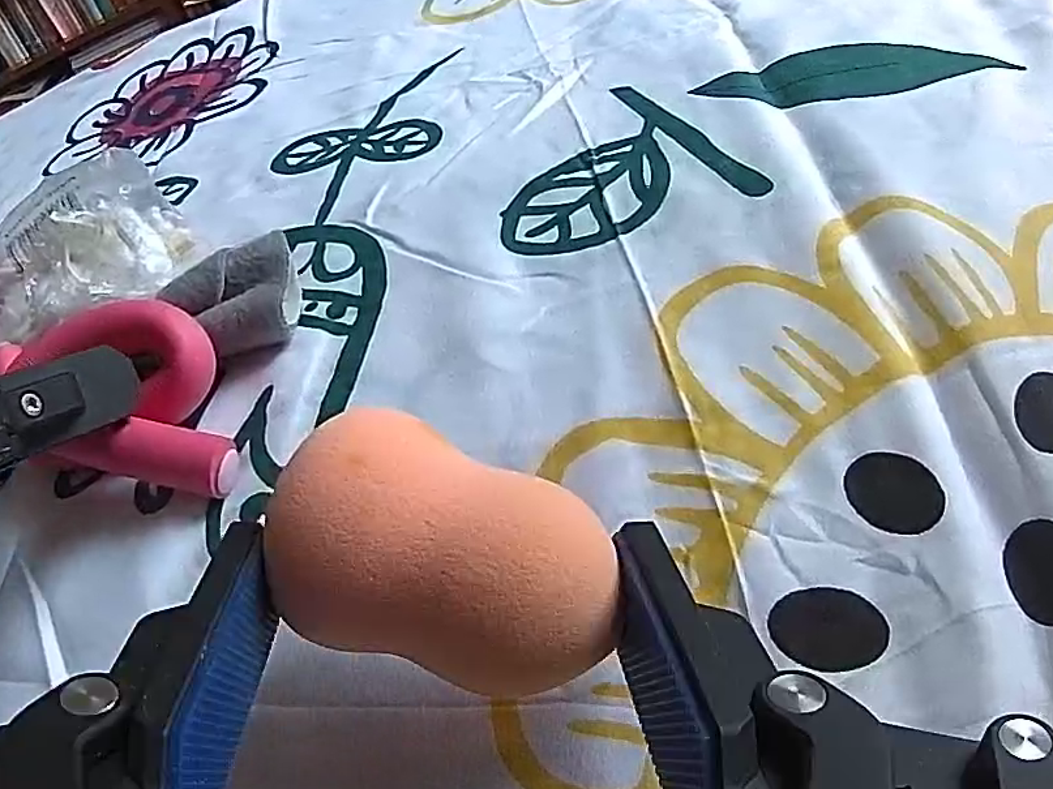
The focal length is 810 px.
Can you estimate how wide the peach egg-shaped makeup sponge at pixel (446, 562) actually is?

0.030 meters

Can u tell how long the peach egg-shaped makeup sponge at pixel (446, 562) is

0.050 meters

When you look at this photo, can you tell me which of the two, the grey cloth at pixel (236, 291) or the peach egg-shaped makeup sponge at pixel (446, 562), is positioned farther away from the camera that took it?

the grey cloth

